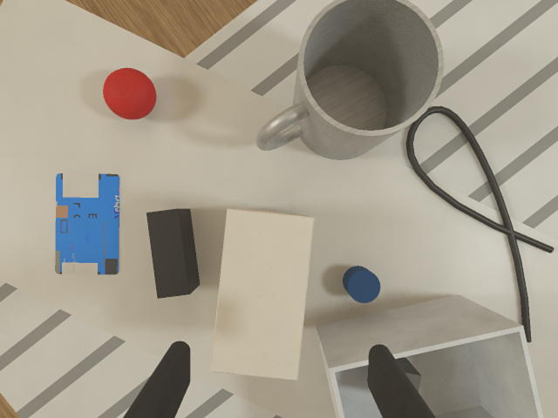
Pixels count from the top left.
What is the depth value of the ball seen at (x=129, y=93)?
28 cm

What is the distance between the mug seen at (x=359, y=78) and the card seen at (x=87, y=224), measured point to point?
26 cm

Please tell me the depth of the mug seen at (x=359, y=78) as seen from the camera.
31 cm

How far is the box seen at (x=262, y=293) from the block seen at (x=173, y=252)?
10 cm

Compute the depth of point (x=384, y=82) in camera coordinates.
30 cm

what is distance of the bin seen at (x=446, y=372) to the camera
32 cm

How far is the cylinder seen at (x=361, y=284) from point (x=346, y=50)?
18 cm

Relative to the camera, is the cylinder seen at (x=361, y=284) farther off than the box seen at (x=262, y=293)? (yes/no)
Yes

